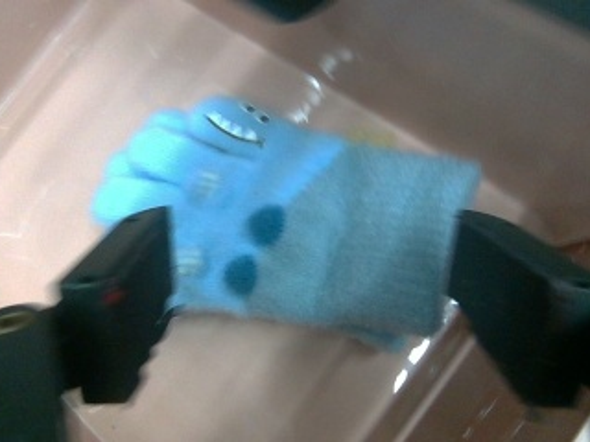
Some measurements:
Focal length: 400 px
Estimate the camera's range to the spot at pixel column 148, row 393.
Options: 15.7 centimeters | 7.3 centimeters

15.7 centimeters

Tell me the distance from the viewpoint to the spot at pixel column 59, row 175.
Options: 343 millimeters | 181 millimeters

181 millimeters

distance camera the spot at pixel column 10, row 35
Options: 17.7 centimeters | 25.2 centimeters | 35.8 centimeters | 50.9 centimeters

17.7 centimeters

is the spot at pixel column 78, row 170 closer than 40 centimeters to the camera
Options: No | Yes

Yes

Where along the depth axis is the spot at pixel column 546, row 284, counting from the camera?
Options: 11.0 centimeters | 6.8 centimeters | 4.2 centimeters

6.8 centimeters

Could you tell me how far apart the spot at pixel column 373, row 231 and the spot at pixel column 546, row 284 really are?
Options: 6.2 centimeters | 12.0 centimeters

6.2 centimeters

